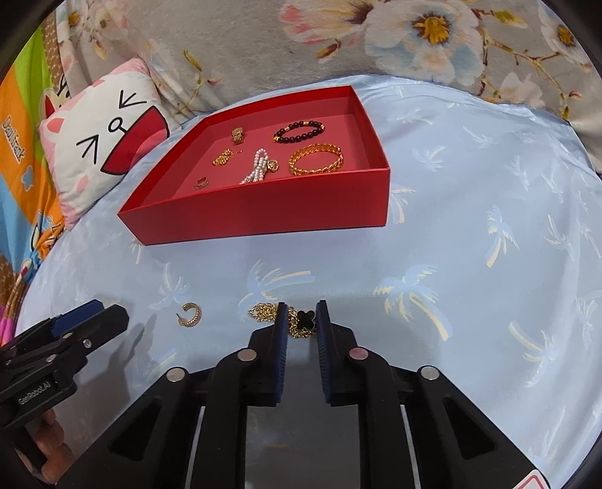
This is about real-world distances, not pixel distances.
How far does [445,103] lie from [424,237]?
0.862ft

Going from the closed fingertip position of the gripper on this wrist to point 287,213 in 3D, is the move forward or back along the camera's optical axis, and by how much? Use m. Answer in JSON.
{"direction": "forward", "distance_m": 0.031}

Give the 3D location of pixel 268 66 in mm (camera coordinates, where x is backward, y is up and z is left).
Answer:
(-349, 371, 67)

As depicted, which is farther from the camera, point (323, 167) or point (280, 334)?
point (323, 167)

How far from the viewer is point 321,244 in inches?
6.42

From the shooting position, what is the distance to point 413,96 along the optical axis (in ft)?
0.871

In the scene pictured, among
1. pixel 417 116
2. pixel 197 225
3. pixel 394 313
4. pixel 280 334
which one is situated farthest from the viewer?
pixel 417 116

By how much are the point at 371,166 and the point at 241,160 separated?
16.4 centimetres

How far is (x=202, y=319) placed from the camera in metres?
0.141

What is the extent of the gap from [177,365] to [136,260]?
0.440 ft

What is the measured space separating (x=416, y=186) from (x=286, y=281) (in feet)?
0.456

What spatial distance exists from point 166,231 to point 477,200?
274 mm

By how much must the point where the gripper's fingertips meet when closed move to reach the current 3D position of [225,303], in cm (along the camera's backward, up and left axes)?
(-1.8, 0.3, 5.2)

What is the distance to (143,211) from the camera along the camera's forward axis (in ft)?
0.545

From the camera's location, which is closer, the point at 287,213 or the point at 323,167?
the point at 287,213

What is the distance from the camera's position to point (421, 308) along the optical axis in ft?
0.390

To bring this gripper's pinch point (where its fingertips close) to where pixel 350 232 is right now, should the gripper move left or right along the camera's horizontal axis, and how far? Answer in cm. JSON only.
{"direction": "right", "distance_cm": 3.4}

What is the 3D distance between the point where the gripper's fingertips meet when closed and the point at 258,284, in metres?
0.041

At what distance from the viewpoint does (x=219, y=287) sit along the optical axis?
15.6cm

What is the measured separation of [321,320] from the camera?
10.0 centimetres

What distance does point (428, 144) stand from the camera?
21.5 centimetres

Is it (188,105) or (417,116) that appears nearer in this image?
(417,116)

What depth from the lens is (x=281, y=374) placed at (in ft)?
0.250

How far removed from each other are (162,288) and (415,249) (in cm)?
19.5

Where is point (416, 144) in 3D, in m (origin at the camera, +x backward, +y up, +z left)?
(-0.219, 0.122, -0.128)

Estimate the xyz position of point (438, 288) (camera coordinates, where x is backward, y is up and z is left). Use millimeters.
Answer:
(-123, -21, -83)

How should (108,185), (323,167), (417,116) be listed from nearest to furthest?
(323,167)
(417,116)
(108,185)
